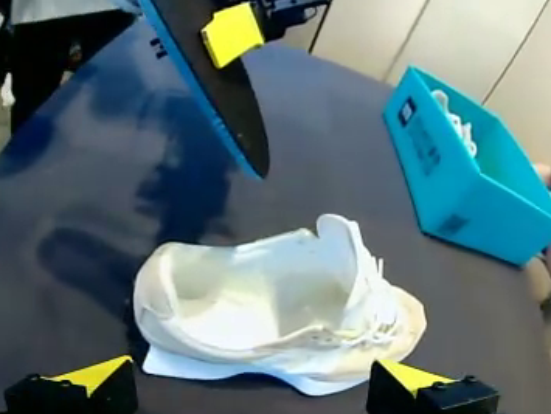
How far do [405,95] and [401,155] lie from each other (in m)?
0.14

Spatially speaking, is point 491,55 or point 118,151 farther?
point 491,55

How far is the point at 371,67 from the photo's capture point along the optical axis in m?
2.03

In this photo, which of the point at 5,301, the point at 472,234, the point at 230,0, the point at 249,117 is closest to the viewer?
the point at 249,117

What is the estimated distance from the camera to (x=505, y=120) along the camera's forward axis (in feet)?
6.84

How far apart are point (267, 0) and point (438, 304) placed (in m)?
0.41

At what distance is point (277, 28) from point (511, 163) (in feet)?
2.23

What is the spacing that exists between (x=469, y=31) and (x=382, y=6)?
2.232 feet

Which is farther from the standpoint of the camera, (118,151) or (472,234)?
(472,234)

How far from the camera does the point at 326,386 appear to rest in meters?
0.27

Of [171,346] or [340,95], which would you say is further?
[340,95]

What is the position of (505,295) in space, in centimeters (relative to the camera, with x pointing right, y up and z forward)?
(41.4, -14.2, 46.4)

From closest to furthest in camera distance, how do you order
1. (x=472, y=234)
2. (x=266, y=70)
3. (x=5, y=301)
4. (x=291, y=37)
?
(x=5, y=301) → (x=472, y=234) → (x=266, y=70) → (x=291, y=37)

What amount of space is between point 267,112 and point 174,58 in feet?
1.52

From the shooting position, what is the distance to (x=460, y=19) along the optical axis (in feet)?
5.57

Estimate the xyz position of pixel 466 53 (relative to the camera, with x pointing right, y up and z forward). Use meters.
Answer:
(1.363, 1.131, 1.864)

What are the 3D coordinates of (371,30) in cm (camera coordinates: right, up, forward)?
(61.9, 113.5, 180.4)

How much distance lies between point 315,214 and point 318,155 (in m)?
0.13

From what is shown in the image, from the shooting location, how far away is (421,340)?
35.0 centimetres

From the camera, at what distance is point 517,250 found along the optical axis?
497mm

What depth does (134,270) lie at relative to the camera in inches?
11.83

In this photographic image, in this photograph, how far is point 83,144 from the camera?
0.39m

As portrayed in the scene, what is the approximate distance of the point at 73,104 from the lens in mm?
441
